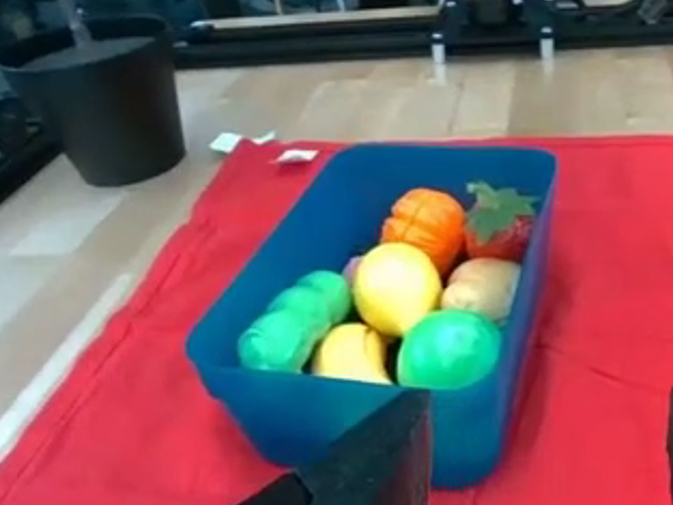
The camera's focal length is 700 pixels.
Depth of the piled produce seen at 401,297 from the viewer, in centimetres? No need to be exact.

33

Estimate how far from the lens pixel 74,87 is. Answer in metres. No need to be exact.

0.53

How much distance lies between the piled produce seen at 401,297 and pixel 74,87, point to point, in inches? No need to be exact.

12

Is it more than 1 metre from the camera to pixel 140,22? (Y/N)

N

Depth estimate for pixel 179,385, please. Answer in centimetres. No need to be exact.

36

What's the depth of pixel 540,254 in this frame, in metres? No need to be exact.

0.32

